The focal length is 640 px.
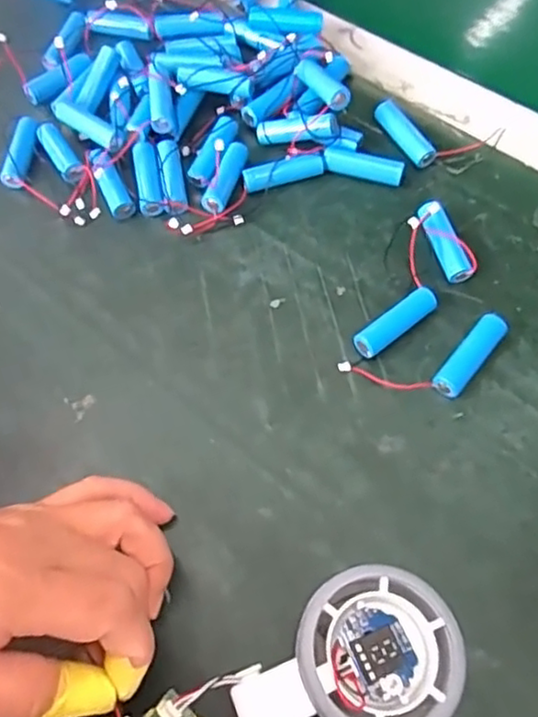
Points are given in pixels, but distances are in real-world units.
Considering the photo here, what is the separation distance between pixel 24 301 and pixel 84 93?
147 millimetres

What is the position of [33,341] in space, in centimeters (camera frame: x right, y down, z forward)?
(-13.0, -0.9, 35.2)

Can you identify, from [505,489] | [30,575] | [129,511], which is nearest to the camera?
[30,575]

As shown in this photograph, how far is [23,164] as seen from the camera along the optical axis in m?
0.40

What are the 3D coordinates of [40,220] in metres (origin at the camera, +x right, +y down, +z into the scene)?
(-0.139, -0.084, 0.385)

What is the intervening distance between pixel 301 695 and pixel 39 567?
0.11 metres

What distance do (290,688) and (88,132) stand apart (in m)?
0.33

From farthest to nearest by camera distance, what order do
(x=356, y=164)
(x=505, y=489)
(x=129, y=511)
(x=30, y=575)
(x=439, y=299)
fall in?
1. (x=356, y=164)
2. (x=439, y=299)
3. (x=505, y=489)
4. (x=129, y=511)
5. (x=30, y=575)

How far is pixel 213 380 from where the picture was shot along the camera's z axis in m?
0.34

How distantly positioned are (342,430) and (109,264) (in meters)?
0.16

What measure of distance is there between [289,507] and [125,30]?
34.2 cm

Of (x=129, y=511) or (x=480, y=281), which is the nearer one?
(x=129, y=511)

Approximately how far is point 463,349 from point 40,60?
33.2 centimetres

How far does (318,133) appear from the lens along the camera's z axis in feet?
1.26

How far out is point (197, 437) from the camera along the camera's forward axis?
1.068 feet

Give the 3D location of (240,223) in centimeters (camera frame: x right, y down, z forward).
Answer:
(-1.7, -8.1, 37.9)

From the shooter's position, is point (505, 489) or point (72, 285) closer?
point (505, 489)

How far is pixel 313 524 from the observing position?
307mm

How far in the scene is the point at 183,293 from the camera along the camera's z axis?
0.36 metres

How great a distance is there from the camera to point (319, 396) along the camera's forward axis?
1.099 ft

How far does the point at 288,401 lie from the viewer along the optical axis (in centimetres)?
33.6

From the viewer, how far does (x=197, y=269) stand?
0.37 metres

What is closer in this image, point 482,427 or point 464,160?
point 482,427
